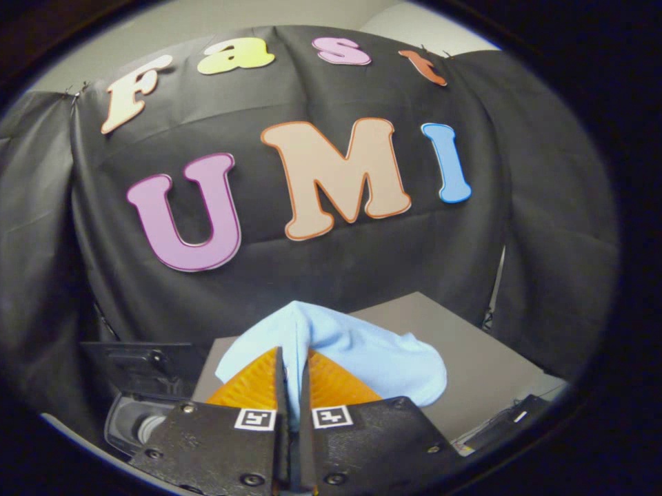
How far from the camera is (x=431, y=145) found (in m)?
0.52

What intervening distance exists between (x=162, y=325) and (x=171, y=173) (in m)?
0.47

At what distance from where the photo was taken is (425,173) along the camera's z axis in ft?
1.75

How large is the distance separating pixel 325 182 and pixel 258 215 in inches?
6.68

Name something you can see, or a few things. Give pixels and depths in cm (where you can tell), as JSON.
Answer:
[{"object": "grey tabletop", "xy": [469, 351], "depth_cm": 19.8}, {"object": "washer", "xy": [141, 413]}, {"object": "cloth", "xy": [362, 355]}]

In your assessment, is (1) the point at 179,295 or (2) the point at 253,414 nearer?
(2) the point at 253,414

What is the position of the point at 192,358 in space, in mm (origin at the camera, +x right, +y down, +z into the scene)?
(-242, 230, 303)

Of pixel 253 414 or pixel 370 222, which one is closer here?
pixel 253 414

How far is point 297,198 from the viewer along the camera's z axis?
0.47 meters

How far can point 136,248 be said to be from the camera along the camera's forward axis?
409mm

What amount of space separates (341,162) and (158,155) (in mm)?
436

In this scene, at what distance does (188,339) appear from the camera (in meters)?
0.49

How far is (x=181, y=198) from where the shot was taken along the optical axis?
0.42 m

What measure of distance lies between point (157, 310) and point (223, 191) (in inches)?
15.99

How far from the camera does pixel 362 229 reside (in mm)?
526

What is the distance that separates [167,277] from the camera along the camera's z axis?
0.45 metres

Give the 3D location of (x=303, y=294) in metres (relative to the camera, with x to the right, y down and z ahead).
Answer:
(-0.064, 0.129, 0.531)

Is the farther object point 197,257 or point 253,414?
point 197,257
